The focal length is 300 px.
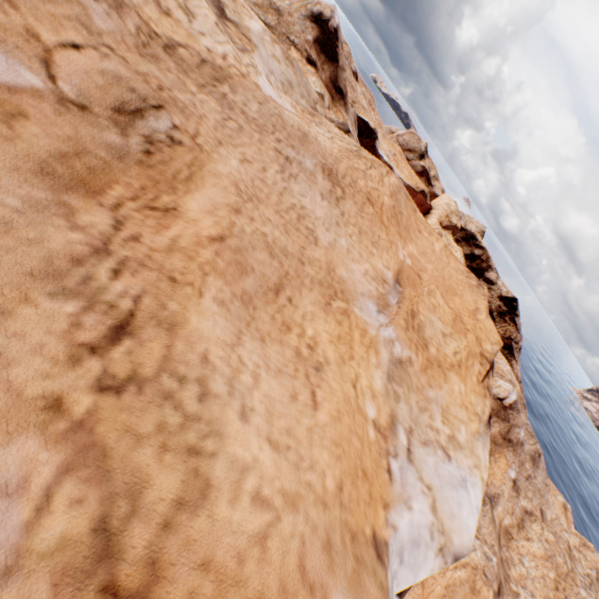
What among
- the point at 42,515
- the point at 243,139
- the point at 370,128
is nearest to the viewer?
the point at 42,515

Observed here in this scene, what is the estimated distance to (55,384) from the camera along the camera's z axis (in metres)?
2.42

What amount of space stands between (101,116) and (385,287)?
5805 millimetres

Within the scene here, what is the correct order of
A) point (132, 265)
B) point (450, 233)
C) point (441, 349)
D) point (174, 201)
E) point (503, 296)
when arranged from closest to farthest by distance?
point (132, 265), point (174, 201), point (441, 349), point (450, 233), point (503, 296)

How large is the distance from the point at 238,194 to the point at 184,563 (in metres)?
4.80

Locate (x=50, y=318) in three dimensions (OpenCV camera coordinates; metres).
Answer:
(-2.22, 0.17, 2.68)

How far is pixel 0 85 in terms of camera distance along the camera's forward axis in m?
3.34

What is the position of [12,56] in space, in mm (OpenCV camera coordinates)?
(-3344, -2838, 3523)

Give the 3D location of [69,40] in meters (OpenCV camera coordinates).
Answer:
(-3.13, -3.53, 4.12)

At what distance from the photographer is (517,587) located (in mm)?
15938

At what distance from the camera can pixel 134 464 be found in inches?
89.4

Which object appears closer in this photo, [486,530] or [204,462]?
[204,462]

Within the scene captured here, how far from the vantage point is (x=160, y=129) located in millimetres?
4684

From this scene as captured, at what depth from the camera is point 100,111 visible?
4210mm

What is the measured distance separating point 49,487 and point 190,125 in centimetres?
523

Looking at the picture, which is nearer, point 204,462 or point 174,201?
point 204,462

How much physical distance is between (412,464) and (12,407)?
17.1 feet

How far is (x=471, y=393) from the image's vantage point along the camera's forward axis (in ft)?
24.2

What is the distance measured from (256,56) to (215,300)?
794cm

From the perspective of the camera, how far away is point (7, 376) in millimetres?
2318

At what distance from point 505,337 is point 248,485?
57.5 meters

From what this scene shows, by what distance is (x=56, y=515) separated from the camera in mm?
2006

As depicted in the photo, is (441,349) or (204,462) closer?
(204,462)
